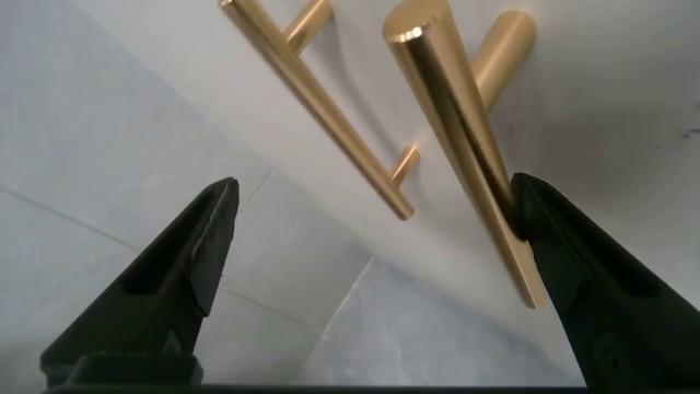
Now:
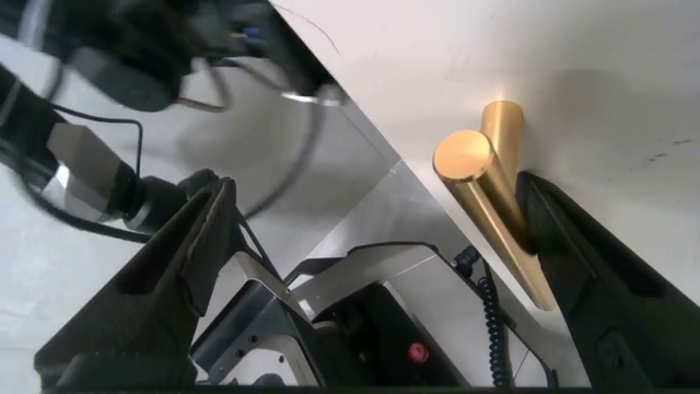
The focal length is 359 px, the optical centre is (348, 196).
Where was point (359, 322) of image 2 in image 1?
out of view
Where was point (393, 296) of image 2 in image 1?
out of view
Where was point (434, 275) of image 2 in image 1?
out of view
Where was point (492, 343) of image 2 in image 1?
out of view
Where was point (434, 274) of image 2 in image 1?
out of view
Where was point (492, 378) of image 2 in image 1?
out of view
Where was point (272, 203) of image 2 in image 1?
out of view
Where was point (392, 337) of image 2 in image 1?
out of view
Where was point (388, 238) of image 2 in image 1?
out of view
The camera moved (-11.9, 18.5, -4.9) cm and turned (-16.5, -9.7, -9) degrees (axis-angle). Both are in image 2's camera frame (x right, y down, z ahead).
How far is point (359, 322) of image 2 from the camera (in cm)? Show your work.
In image 1: out of view, so can't triangulate
Depth ≈ 74.8 cm
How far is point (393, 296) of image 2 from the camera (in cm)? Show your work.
In image 1: out of view, so can't triangulate
Depth ≈ 72.4 cm
